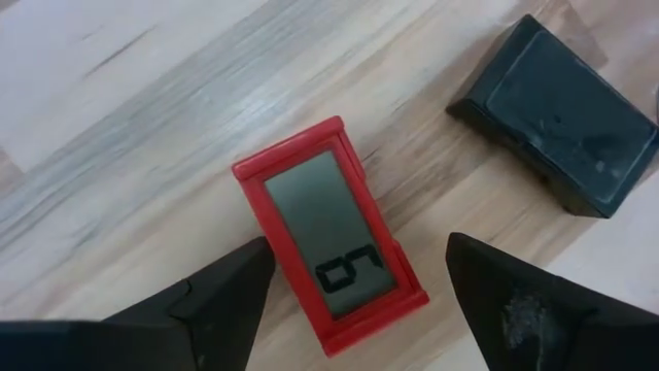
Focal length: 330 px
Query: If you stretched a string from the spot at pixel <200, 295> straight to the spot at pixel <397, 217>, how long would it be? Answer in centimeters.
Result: 6.2 cm.
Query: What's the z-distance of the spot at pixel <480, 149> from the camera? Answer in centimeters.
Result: 10.7 cm.
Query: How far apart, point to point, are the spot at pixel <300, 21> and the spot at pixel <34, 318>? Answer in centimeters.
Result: 11.9 cm.
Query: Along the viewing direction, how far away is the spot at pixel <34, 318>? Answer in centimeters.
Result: 9.8 cm.
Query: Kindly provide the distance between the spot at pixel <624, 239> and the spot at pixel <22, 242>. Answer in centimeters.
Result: 19.0 cm.
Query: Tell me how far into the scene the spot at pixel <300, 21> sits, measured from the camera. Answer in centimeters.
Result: 10.1 cm.
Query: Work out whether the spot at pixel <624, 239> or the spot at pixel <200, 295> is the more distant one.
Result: The spot at pixel <624, 239>.
